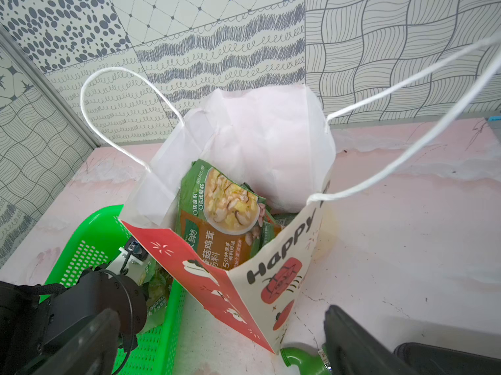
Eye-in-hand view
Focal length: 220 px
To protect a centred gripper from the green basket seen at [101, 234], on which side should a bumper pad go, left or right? left
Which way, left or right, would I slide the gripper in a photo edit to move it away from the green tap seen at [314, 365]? left
